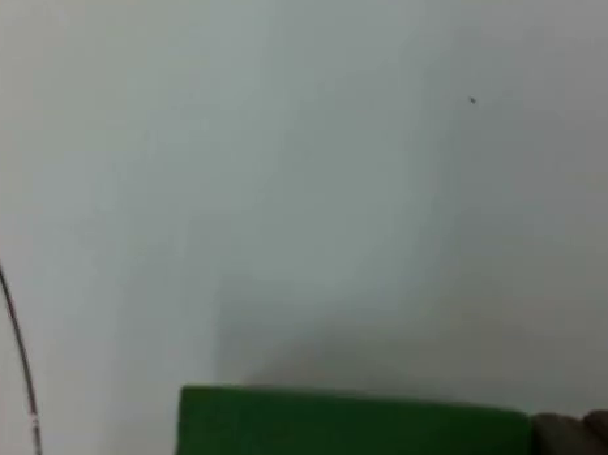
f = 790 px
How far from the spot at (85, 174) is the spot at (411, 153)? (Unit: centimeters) Estimated: 7.3 centimeters.
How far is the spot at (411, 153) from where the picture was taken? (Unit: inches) Close to 6.8 inches.
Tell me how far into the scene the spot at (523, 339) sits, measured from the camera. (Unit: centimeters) Its depth is about 16.3 centimeters.
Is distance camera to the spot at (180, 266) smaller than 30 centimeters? Yes.
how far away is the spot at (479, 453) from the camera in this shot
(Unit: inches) Around 4.3 inches.
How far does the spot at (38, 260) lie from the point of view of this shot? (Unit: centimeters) About 17.5 centimeters from the camera.
